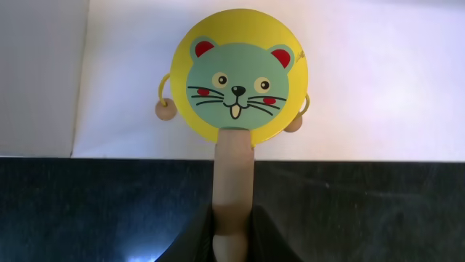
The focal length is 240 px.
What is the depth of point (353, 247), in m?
0.262
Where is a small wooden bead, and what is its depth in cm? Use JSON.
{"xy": [165, 112], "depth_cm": 17.0}
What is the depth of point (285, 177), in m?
0.260
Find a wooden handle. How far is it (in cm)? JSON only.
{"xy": [233, 167], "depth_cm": 8.3}
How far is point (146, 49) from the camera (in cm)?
17.4
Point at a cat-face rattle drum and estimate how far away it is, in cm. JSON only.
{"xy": [237, 75], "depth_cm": 8.1}
